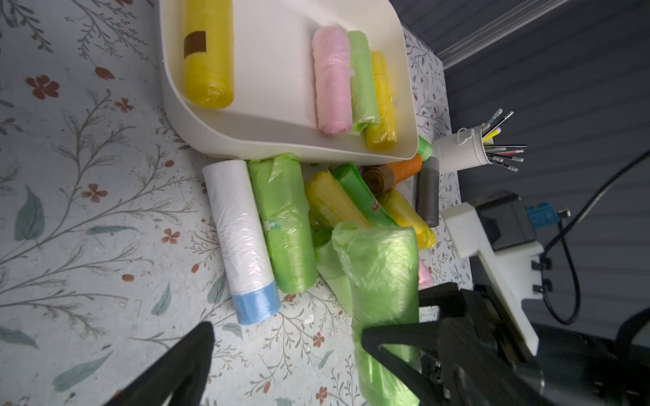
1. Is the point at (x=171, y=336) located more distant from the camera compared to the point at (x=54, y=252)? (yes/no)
Yes
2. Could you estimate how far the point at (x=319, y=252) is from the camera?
10.6 in
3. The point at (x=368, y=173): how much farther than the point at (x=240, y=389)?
6.0 in
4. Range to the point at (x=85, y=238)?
6.9 in
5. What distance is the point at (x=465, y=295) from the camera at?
6.8 in
